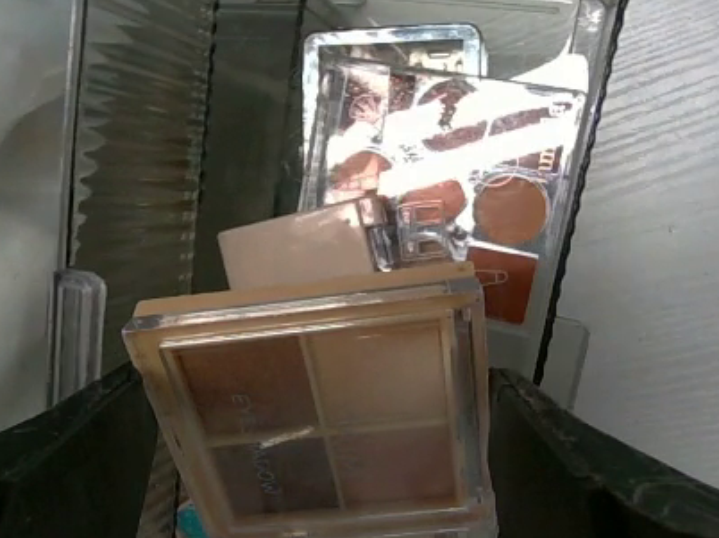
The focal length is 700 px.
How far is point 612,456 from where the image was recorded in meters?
0.094

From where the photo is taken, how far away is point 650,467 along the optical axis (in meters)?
0.089

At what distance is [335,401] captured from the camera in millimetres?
137

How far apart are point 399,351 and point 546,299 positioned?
0.243ft

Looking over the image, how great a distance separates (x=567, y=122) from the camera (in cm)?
18.4

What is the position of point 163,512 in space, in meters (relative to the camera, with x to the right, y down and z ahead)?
(-0.053, 0.066, 0.186)

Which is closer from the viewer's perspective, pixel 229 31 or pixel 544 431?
pixel 544 431

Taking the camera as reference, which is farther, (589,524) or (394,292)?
(394,292)

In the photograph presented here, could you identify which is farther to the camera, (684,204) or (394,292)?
(684,204)

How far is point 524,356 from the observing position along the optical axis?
0.194 meters

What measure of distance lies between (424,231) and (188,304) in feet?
0.261

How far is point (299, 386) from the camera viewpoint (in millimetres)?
135

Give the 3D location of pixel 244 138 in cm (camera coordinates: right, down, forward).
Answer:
(-4.6, -5.2, 28.3)

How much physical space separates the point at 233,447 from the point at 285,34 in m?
0.175

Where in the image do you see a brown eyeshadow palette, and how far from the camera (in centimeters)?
(324,467), 14.6 centimeters

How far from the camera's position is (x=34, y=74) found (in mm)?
149

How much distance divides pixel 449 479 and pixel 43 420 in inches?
3.23

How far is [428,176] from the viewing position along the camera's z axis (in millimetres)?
192
